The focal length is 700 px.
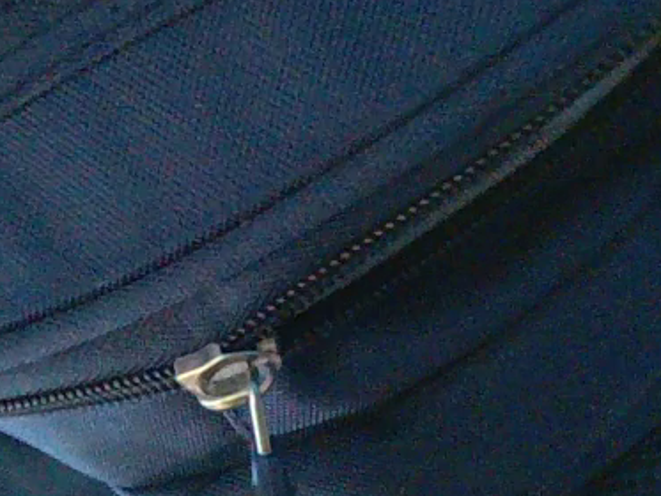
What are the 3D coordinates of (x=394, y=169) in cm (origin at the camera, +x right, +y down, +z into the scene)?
(0.8, -1.0, 8.9)

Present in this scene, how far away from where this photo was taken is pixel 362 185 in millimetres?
89

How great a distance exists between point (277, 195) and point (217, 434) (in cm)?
4.2

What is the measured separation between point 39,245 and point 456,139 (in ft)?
0.19

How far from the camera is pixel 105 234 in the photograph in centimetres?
9.0

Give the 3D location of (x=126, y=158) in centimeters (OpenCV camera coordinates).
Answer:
(-2.6, -1.1, 8.6)

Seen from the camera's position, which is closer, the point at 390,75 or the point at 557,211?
the point at 390,75

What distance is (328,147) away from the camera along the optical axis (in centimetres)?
8.7

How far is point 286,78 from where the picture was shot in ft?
0.28

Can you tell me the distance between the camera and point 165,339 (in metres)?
0.10

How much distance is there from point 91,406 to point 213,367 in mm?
24

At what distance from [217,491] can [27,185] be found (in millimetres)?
57

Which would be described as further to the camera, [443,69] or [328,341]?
[328,341]

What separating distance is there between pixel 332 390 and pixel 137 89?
0.06 metres

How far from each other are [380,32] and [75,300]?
2.10 inches

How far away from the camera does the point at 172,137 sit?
0.09 m

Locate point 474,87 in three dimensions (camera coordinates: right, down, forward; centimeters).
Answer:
(1.8, -2.0, 8.9)

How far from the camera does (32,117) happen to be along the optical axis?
84 mm

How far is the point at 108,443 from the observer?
0.11 meters

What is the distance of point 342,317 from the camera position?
0.364ft
